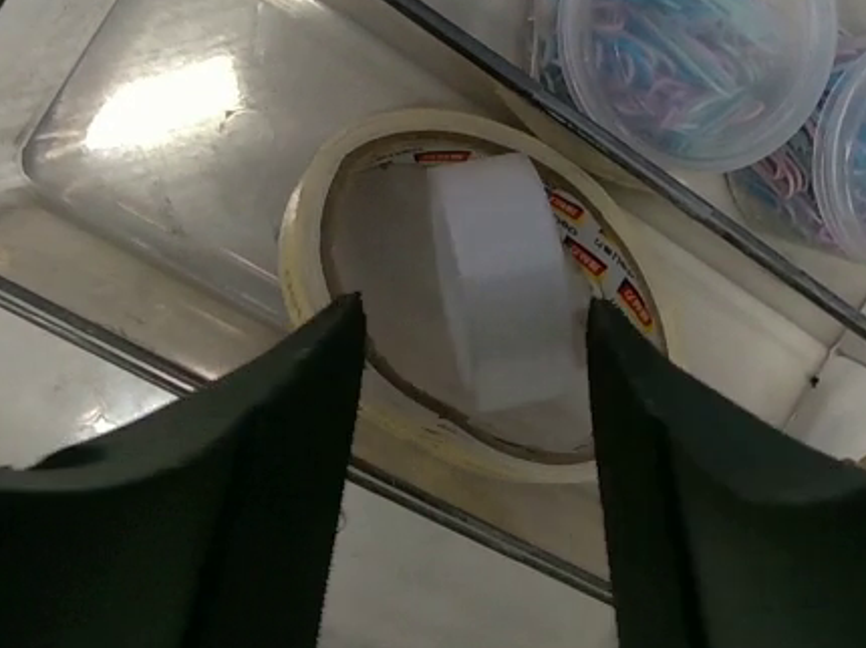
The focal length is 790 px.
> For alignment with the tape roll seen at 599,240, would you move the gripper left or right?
right
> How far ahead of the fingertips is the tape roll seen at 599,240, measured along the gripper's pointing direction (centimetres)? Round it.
4
